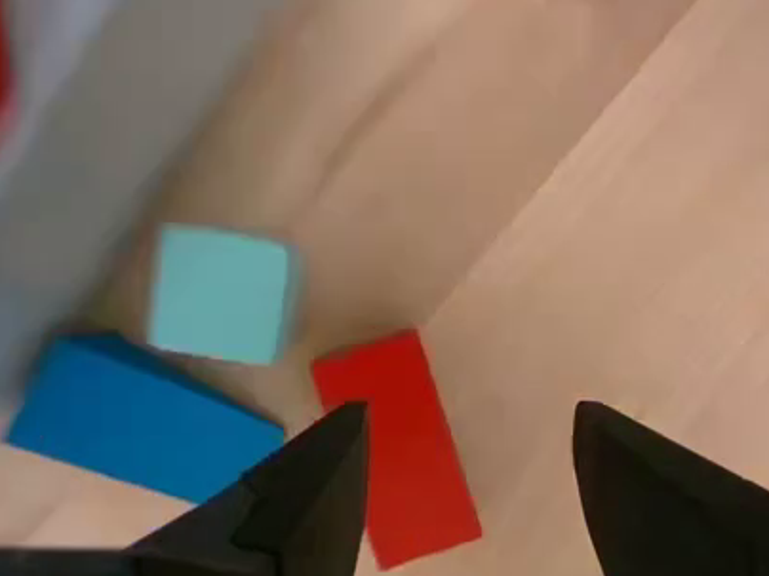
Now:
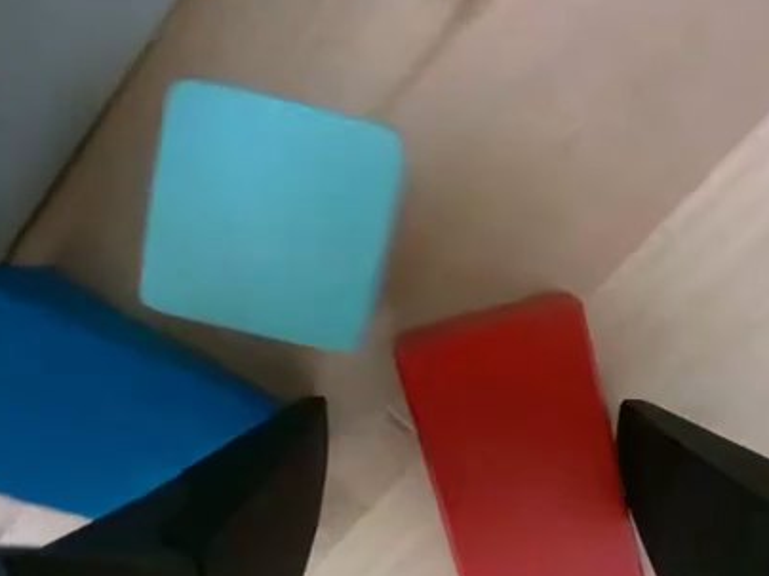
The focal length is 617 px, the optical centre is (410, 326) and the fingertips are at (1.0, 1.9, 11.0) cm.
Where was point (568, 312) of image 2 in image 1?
[411, 340]
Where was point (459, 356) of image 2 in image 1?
[343, 367]
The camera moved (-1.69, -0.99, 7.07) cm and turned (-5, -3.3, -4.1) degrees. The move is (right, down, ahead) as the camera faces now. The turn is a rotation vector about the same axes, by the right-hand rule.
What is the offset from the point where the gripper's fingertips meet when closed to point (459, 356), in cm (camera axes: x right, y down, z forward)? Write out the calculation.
Match in image 1: (343, 367)
Lens distortion: small
Without the rotation = (343, 367) rotated by (5, 3.3, 4.1) degrees = (378, 309)
Disparity in x = 378 - 459 = -81 px
Pixels from centre = 378 - 410 = -32 px
Depth = (focal length · move right - pixels from centre · move ahead) / disparity = (617 · (-1.69) - (-32) · 7.07) / (-81) = (-1042.73 - (-226.24)) / (-81) = -816.49 / (-81) = 10.1 cm
Right of the camera = (x - centre x) · depth / focal length = (459 - 410) · 10.1 / 617 = 0.8 cm
Down from the camera = (y - centre y) · depth / focal length = (356 - 326) · 10.1 / 617 = 0.5 cm
Offset = (right, down, depth) - fingertips = (0.8, 0.5, 10.1) - (1.0, 1.9, 11.0) = (-0.2, -1.4, -0.9) cm
Between the fingers? maybe
